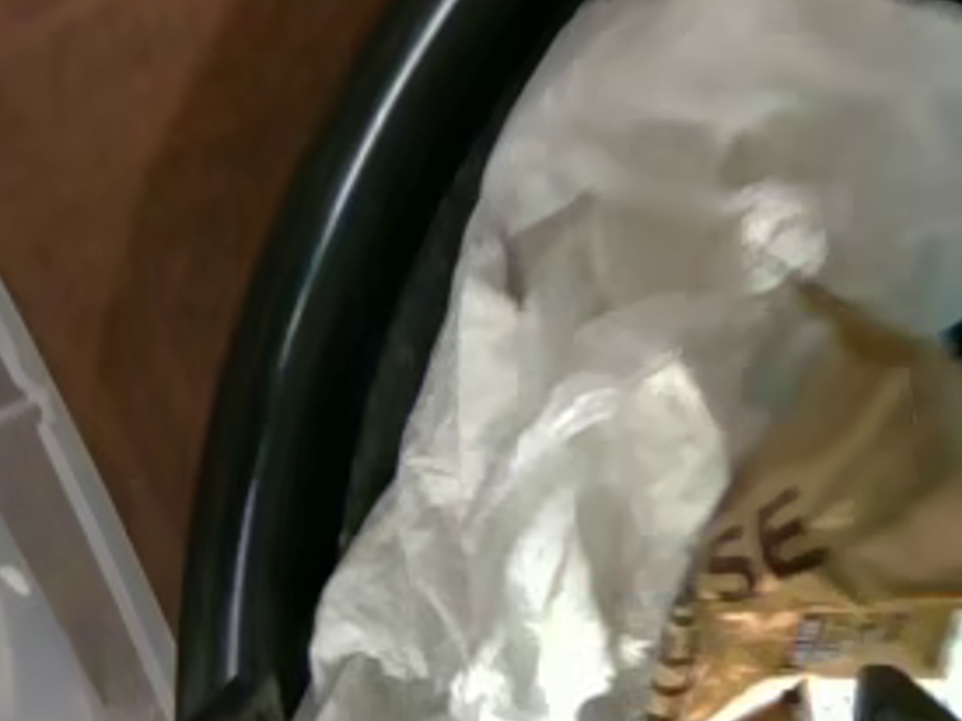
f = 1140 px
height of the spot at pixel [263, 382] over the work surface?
0.8 inches
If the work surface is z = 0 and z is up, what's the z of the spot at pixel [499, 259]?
1.0 inches
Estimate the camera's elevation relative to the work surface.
6.5 inches
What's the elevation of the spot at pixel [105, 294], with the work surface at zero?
0.0 inches
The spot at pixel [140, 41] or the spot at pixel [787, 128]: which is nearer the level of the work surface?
the spot at pixel [140, 41]
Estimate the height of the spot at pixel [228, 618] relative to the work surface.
0.8 inches
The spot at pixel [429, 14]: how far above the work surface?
0.9 inches
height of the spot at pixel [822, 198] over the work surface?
1.3 inches
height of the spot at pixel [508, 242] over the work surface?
1.0 inches
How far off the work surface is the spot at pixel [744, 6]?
1.2 inches
